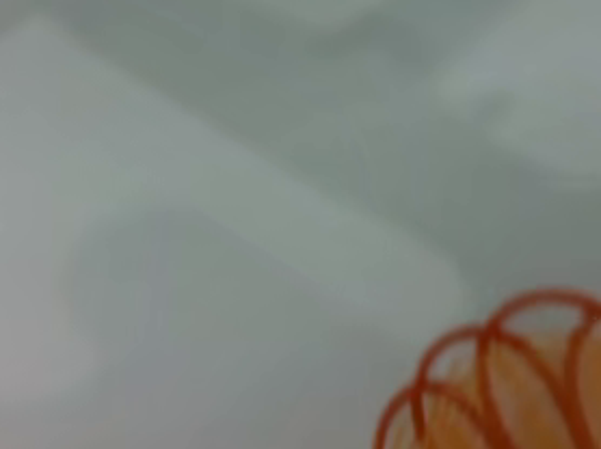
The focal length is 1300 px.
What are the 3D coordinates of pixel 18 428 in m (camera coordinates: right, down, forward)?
(-0.086, 0.062, 0.408)

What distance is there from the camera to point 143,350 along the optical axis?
0.425 m

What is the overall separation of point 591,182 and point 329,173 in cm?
9.4

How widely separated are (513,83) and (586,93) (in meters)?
0.028

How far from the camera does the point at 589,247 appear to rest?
0.440 metres

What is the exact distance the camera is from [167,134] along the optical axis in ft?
1.633

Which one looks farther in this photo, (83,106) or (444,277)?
(83,106)

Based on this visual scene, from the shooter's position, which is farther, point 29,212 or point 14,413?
point 29,212

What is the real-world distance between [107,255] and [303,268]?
6.9cm

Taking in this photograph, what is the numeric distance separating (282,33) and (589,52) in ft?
0.409

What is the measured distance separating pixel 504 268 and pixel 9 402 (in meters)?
0.165

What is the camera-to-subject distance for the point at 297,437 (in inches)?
15.65

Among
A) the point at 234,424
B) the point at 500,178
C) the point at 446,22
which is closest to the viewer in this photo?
the point at 234,424

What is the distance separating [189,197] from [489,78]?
12.7 cm

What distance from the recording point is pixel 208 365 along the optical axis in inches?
16.48

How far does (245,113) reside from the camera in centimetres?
50.3

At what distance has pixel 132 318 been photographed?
1.428 feet

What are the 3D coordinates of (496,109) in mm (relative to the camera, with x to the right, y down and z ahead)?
(74, -44, 492)

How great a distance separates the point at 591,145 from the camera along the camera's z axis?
18.69 inches

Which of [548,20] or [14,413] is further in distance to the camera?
[548,20]

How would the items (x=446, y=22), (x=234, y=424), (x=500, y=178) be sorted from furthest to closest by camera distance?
(x=446, y=22), (x=500, y=178), (x=234, y=424)

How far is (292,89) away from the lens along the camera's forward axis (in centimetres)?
51.0

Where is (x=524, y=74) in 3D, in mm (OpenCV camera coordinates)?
(87, -58, 505)
